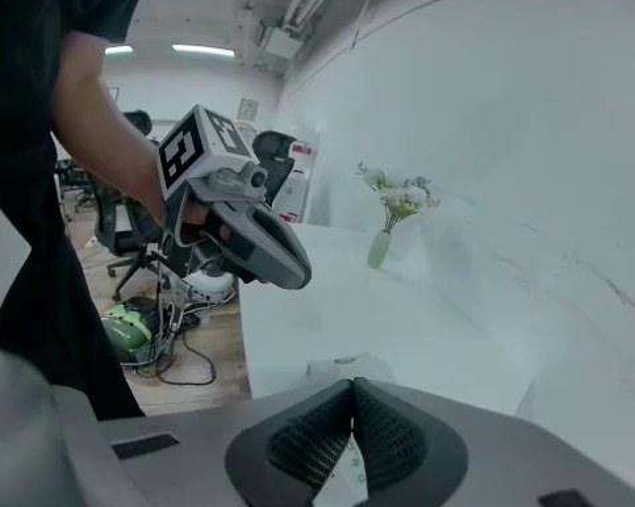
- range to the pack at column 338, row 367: 9.8 in
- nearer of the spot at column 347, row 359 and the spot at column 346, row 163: The spot at column 347, row 359
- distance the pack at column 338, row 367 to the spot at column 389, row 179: 19.9 in
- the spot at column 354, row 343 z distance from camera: 14.0 in
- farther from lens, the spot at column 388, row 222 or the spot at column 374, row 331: The spot at column 388, row 222
